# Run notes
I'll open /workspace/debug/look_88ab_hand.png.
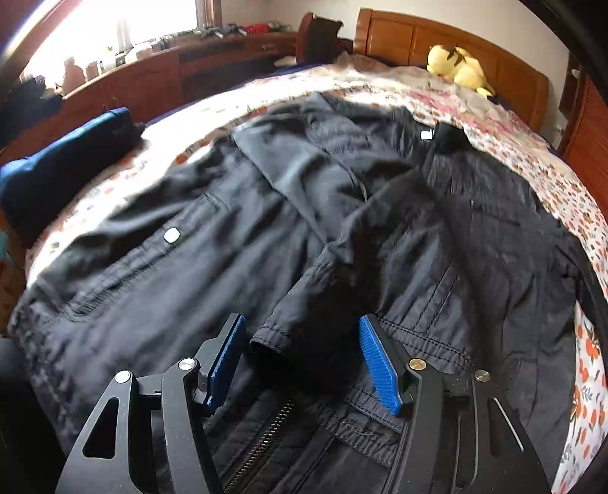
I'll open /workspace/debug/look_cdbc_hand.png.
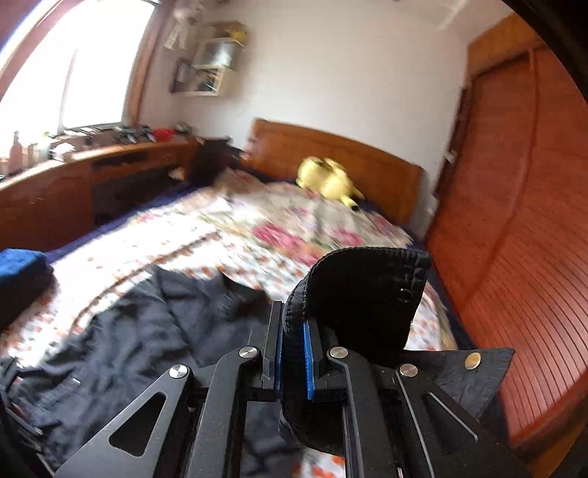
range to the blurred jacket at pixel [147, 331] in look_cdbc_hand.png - 358mm
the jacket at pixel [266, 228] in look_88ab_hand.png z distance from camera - 176mm
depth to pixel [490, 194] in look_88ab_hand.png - 239mm
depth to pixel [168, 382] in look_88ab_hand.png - 61mm
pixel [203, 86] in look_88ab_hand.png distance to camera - 877mm
